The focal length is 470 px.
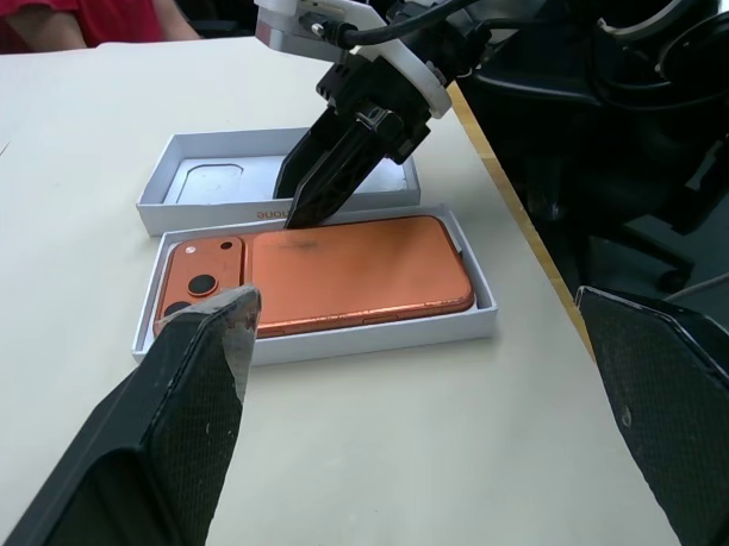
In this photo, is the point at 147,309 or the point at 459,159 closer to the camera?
the point at 147,309

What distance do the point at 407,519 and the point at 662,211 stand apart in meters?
0.931

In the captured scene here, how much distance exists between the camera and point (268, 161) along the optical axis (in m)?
0.366

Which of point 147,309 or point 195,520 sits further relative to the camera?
point 147,309

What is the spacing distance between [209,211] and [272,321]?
0.347 feet

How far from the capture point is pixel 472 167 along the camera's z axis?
349mm

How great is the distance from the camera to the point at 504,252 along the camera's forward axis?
0.279m

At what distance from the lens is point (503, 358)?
0.224m

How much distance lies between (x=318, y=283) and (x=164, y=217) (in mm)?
120

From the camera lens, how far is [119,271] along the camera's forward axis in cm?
27.2

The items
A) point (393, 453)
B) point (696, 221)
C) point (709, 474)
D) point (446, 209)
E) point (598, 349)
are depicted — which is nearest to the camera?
point (709, 474)

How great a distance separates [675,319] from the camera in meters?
0.074

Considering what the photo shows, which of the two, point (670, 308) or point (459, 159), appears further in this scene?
point (459, 159)

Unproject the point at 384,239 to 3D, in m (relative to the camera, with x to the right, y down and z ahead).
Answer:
(0.011, -0.019, 0.266)

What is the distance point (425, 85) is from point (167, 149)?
20.7 cm

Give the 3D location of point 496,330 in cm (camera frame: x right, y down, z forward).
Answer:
(6.6, 2.9, 23.6)

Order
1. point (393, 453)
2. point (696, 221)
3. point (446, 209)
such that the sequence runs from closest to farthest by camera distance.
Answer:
point (393, 453) → point (446, 209) → point (696, 221)

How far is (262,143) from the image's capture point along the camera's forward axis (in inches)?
14.42

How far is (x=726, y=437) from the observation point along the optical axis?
0.061 m

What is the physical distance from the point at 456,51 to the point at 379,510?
224 millimetres

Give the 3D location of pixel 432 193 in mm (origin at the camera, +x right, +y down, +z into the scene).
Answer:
(47, -55, 322)

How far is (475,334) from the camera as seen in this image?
231 millimetres

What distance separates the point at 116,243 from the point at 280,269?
119 millimetres
